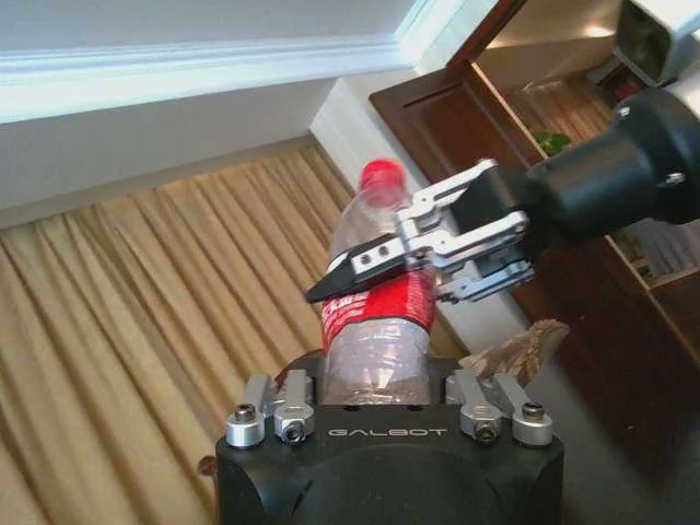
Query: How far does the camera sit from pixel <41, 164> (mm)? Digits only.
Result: 1667
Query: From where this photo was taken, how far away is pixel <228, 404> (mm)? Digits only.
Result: 2127
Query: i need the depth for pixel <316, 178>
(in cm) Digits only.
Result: 311.1
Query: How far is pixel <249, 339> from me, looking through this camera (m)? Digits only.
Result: 2.350
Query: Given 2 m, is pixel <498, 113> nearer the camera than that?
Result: No.
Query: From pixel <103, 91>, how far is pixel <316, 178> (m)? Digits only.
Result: 1.644
